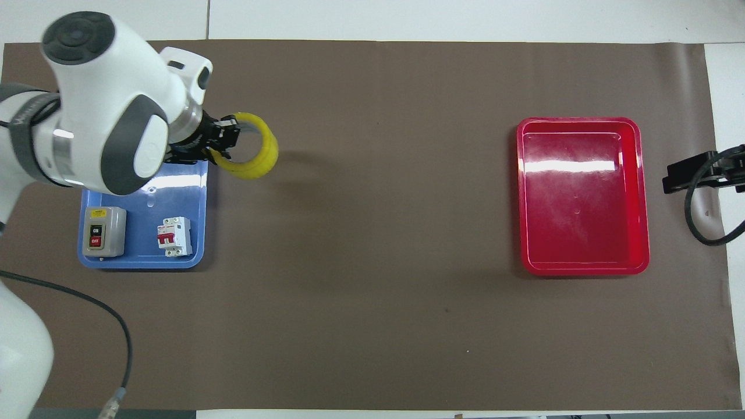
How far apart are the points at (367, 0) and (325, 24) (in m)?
0.114
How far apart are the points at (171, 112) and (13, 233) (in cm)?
65.6
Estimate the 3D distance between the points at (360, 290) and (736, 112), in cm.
91.3
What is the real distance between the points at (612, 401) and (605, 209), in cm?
39.2
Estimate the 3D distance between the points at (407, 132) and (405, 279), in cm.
31.8
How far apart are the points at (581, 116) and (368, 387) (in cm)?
73.8
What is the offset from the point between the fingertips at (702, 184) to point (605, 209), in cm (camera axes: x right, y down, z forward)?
7.3, 3.2, 33.9
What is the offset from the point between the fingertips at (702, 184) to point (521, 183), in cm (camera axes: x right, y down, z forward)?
-10.8, -2.3, 33.1
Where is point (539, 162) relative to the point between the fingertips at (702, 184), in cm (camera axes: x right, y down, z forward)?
-5.9, -7.1, 35.6
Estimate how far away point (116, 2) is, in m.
0.919
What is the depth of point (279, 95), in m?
0.887
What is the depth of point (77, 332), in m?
0.824
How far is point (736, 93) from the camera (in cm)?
88.2
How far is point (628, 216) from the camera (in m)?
0.844
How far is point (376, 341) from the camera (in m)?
0.828
